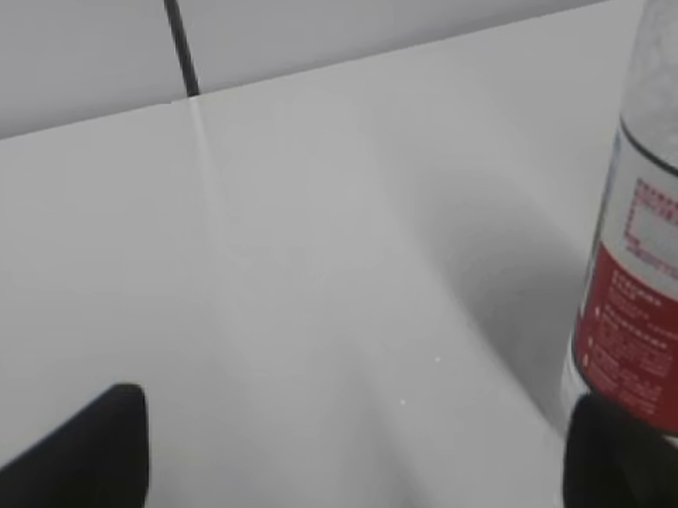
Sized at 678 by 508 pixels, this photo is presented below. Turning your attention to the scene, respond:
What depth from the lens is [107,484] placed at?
102 mm

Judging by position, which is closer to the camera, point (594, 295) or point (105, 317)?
point (594, 295)

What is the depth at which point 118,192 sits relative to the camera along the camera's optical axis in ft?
1.222

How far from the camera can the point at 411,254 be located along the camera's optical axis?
1.038ft

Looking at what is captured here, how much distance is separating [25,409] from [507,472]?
0.178 meters

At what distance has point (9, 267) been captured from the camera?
331mm

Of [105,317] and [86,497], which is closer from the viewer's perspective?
[86,497]

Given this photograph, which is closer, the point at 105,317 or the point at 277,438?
the point at 277,438

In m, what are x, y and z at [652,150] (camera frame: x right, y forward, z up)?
(0.073, 0.160, 0.024)

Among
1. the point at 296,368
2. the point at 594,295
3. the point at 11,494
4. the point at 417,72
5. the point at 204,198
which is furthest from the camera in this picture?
the point at 417,72

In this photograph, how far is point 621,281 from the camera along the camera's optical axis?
0.182 meters

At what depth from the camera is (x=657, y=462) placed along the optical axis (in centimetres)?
9.3

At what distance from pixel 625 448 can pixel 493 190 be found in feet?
0.856

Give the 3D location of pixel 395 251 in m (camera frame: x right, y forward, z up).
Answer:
(0.026, 0.319, 0.001)

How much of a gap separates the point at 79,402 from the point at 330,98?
9.61 inches

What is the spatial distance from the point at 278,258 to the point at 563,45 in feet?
0.883

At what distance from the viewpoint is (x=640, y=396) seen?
0.195 meters

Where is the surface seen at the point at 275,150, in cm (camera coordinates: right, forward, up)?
(-3.6, 39.3, 5.9)

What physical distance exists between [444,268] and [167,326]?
4.82 inches

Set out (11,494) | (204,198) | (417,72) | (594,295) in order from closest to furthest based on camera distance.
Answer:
(11,494), (594,295), (204,198), (417,72)

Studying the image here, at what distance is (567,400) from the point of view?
0.230m

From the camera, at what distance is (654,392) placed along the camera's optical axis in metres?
0.191

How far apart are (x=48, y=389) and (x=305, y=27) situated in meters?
0.287
